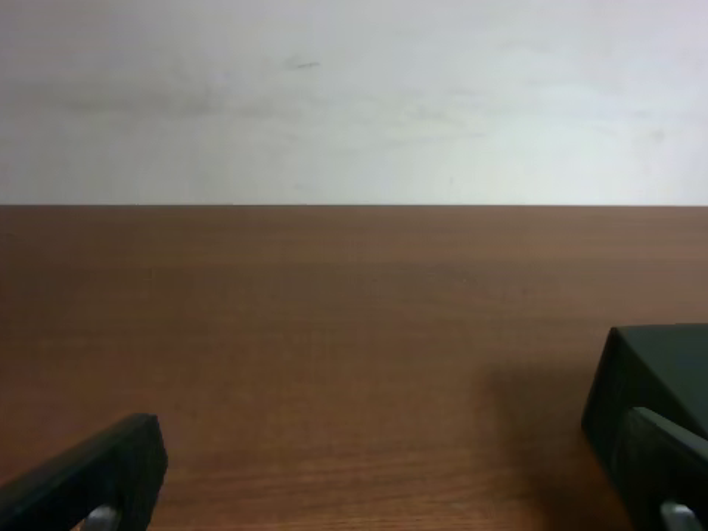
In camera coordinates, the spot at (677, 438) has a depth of 3 inches.
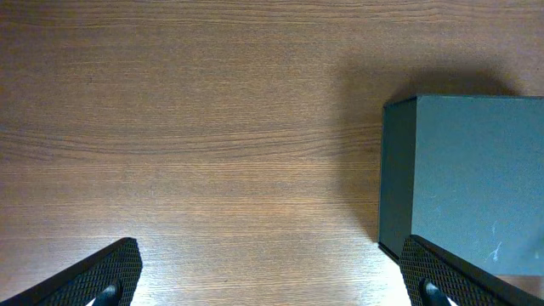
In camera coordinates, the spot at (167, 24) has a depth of 14 inches.
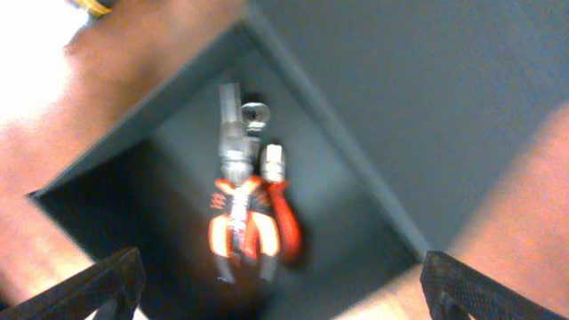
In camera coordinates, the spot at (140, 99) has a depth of 10 inches.
